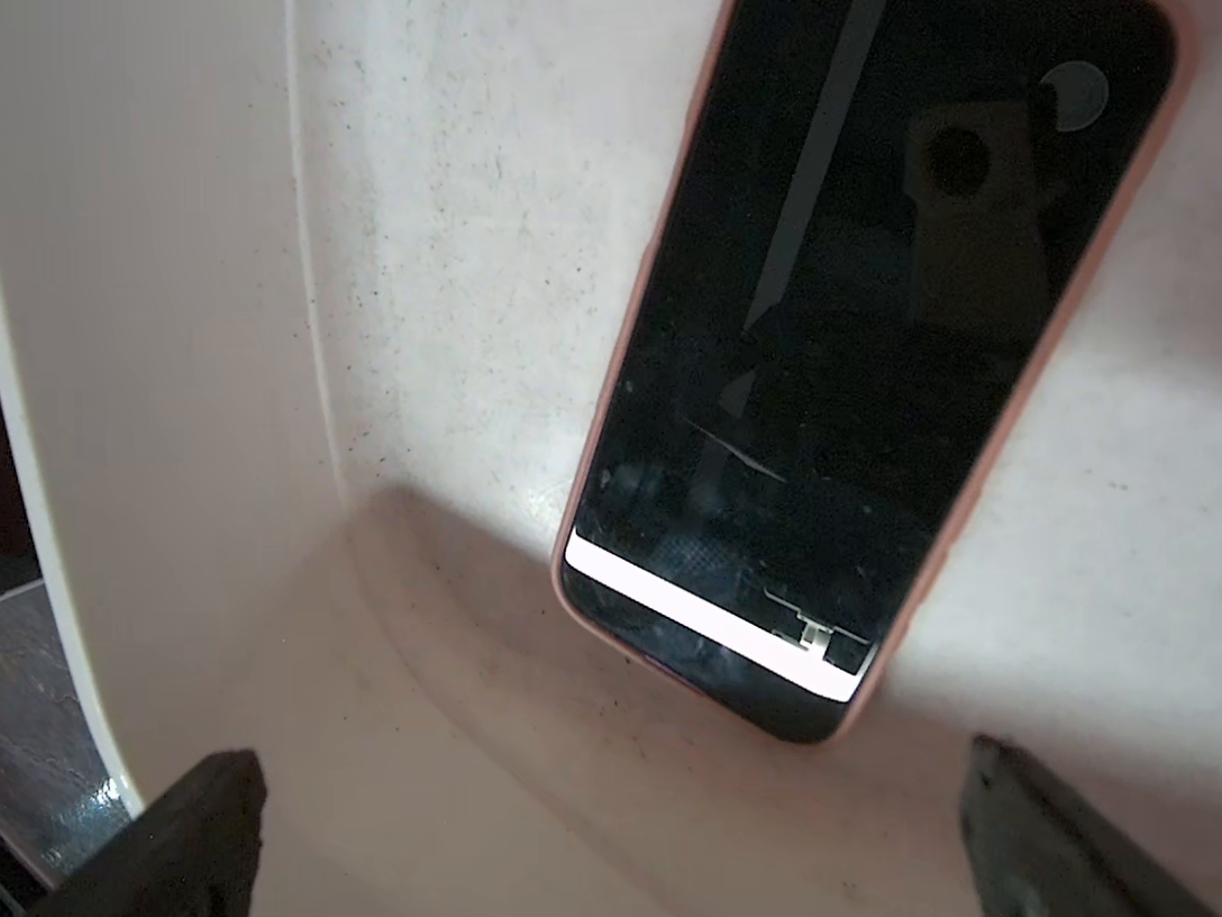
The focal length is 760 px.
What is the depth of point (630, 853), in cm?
17.2
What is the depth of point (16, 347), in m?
0.155
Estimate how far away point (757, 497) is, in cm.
16.9
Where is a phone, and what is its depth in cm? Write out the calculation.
Location: (933, 88)
Edge pixels: (645, 264), (1026, 384)
Apparent size = √((1026 - 645)² + (384 - 264)²) = 399 px
True size ≈ 7.8 cm
Distance from the camera = focal length × true size / apparent size = 760 × 7.8 / 399 = 14.9 cm
